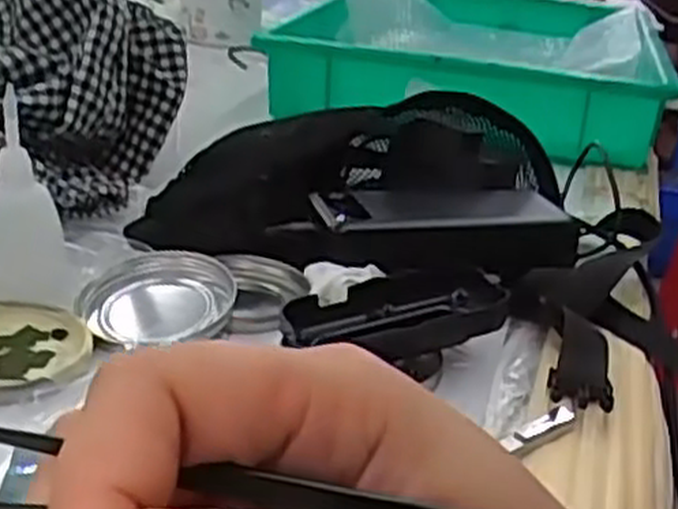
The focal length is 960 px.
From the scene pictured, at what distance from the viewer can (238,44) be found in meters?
1.171

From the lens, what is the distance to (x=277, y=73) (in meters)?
0.866

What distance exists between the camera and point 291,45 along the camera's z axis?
0.832 m

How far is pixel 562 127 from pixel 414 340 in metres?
0.395

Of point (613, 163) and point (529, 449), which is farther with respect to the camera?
point (613, 163)

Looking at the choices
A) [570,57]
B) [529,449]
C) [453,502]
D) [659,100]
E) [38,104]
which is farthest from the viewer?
[570,57]

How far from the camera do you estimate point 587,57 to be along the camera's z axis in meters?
1.167

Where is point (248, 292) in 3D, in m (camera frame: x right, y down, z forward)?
(-0.052, 0.023, 0.562)

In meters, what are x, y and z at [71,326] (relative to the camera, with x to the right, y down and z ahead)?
(-0.130, 0.035, 0.470)

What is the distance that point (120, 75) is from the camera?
2.075ft

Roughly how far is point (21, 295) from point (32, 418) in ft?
0.384

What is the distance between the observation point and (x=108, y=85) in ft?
2.034

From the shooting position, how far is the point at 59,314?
1.558ft

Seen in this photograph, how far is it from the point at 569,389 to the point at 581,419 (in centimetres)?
2.0

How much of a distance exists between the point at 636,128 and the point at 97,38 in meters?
0.447

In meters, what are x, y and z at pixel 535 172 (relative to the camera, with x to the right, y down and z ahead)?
(0.142, -0.059, 0.690)

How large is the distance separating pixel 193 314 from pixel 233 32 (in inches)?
28.83

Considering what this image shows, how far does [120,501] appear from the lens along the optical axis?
13.6 cm

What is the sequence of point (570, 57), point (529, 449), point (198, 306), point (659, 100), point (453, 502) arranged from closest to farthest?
1. point (453, 502)
2. point (529, 449)
3. point (198, 306)
4. point (659, 100)
5. point (570, 57)

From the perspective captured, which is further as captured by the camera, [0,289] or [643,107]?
[643,107]

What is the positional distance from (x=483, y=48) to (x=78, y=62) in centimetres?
74.9

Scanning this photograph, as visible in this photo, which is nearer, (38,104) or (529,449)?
(529,449)

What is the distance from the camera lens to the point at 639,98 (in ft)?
2.530
